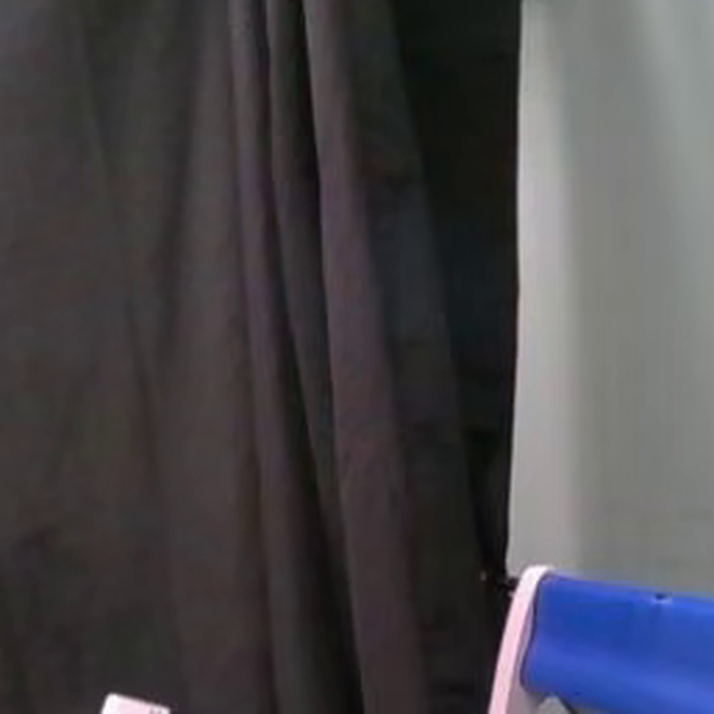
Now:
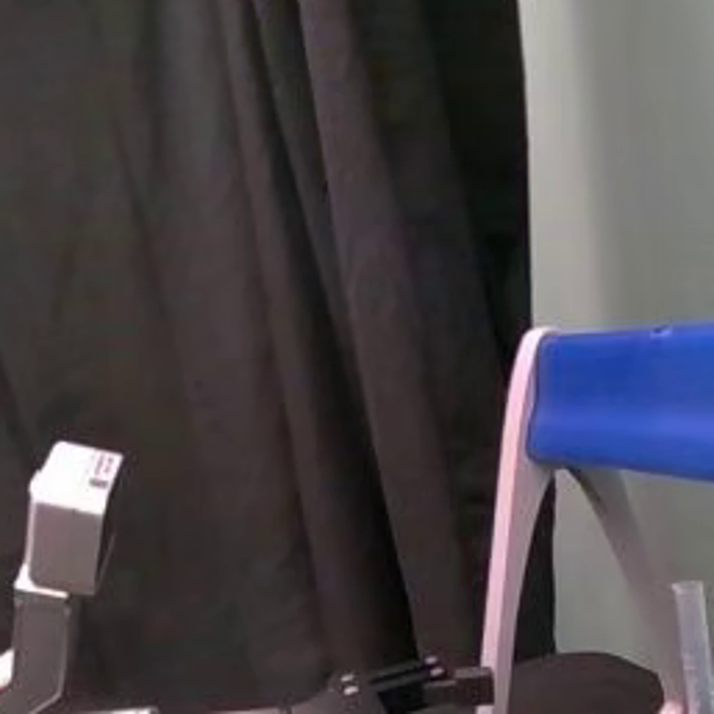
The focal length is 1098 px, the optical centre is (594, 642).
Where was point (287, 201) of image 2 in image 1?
[289, 394]
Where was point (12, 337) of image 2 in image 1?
[4, 496]
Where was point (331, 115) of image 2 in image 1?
[343, 328]
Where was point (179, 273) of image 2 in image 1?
[175, 447]
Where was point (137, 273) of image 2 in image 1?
[134, 444]
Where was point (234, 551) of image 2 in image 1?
out of view
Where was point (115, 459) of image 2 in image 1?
out of view
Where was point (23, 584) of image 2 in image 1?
out of view
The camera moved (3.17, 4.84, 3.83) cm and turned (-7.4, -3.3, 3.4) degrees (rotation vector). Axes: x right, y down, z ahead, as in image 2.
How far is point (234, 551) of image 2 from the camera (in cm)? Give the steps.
In image 1: out of view, so can't triangulate
Depth ≈ 124.4 cm
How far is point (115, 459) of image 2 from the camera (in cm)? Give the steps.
In image 1: out of view, so can't triangulate
Depth ≈ 39.8 cm
